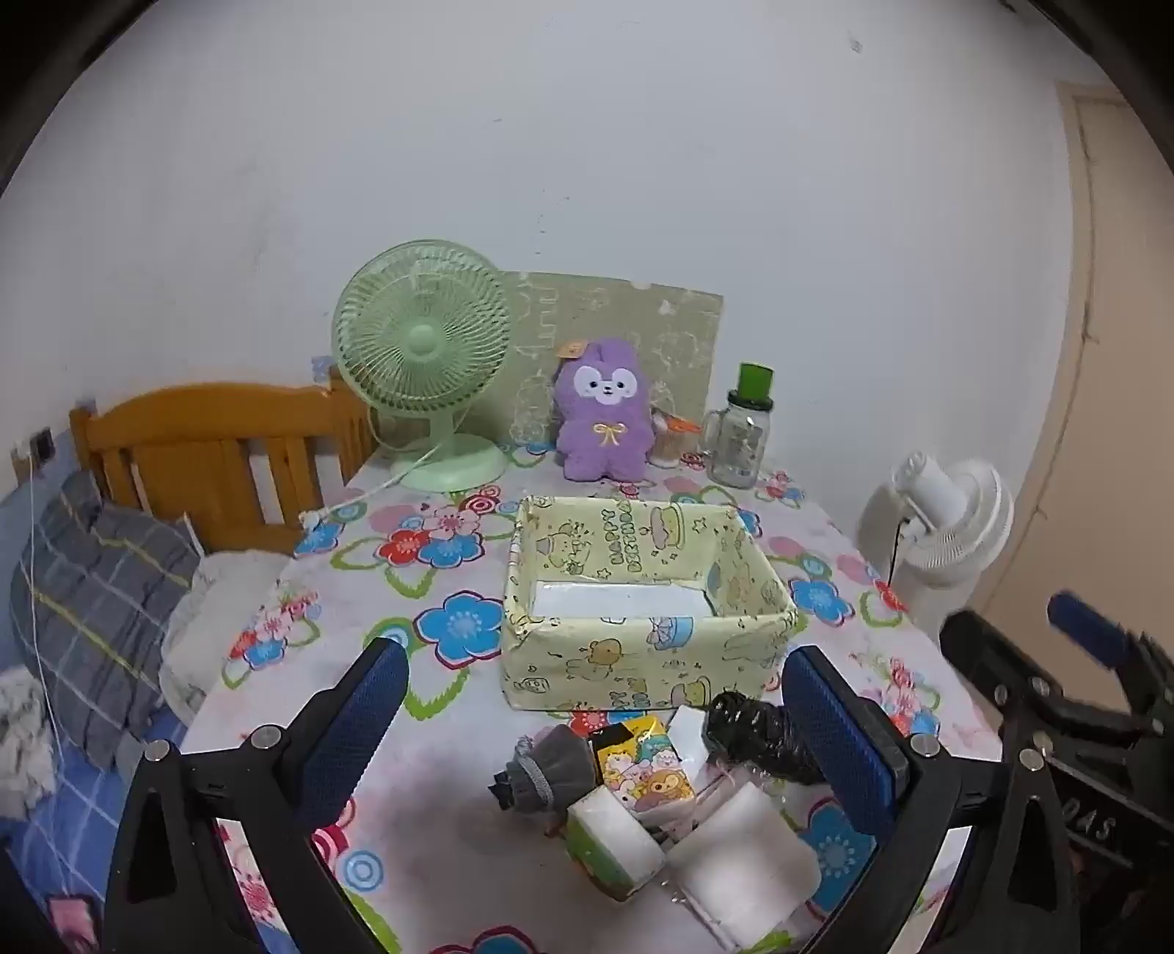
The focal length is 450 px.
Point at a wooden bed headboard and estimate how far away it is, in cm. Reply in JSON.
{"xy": [234, 415], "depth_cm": 61.7}
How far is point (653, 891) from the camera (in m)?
0.193
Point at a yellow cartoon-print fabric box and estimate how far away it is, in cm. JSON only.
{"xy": [577, 660], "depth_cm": 26.6}
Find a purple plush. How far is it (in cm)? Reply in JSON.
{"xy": [601, 389], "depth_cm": 62.1}
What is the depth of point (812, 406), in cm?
75.7
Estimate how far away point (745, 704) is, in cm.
26.8
